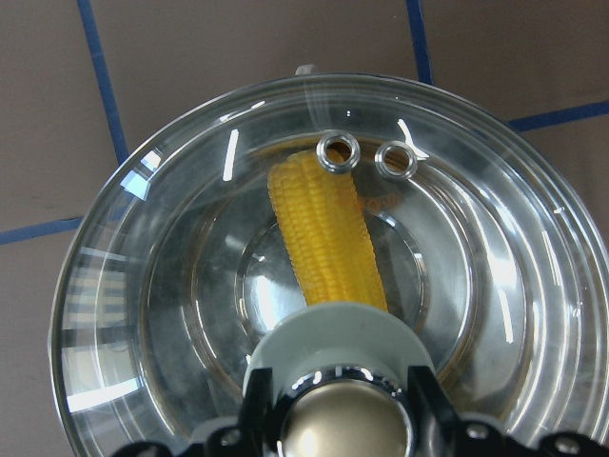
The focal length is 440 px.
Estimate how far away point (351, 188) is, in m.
0.254
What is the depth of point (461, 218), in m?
0.238
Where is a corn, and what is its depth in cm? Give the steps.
Position in the image: (316, 204)
Edges: (287, 249), (364, 224)
Apparent span = √((364 - 287)² + (249 - 224)²) = 81 px
True span ≈ 4.8 cm
Depth = focal length · true span / apparent span = 440 · 4.8 / 81 = 26.1 cm
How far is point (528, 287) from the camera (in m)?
0.220
